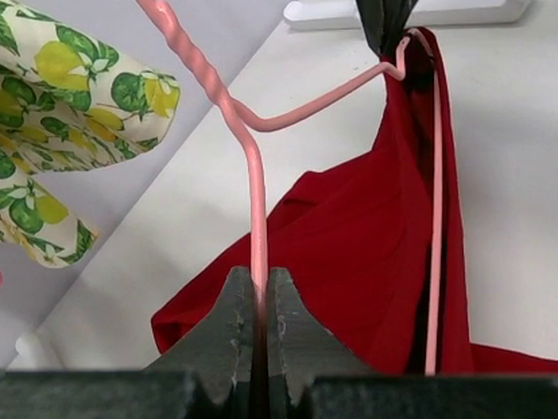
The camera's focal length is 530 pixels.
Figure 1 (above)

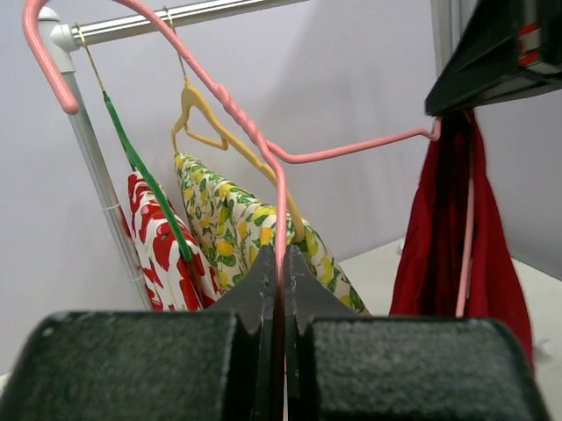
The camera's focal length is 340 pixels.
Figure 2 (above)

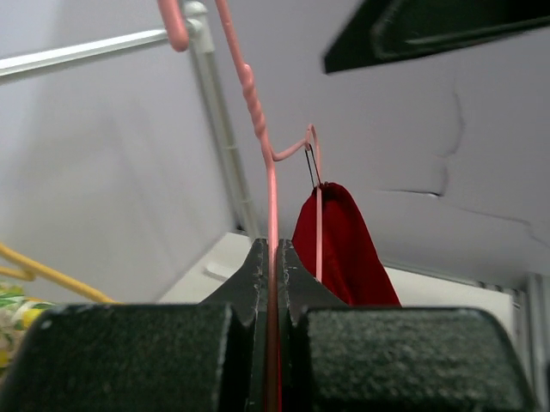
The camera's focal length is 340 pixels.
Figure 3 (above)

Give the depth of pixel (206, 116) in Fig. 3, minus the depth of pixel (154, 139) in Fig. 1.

59.0 centimeters.

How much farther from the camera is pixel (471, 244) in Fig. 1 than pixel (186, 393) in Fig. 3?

31.8 centimeters.

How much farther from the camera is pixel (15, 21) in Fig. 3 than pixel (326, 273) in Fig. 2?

18.0 centimeters.

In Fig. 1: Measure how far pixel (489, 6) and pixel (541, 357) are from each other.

31.3 centimeters.

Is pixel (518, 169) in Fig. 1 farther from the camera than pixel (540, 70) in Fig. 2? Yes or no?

Yes.

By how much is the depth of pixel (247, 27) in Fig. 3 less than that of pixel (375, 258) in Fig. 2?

11.9 centimeters.

